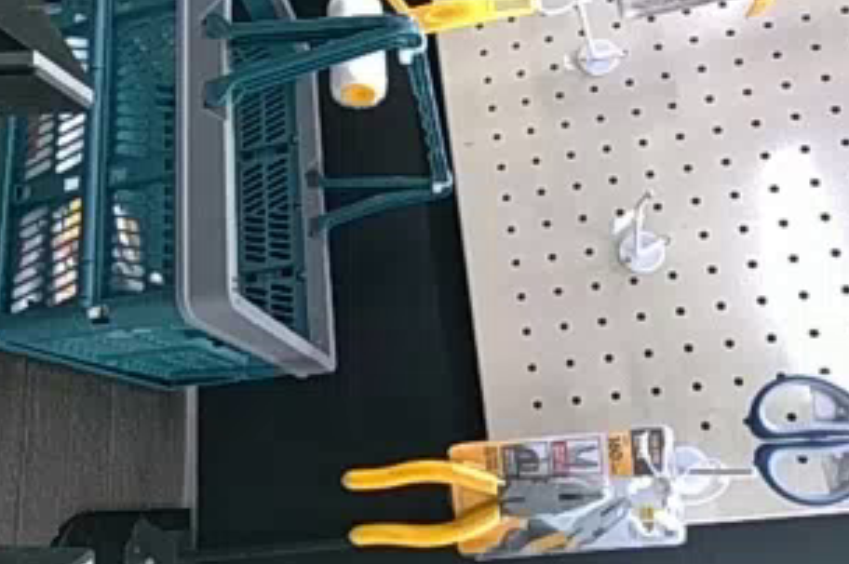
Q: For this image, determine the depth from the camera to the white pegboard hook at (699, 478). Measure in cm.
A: About 42.9 cm.
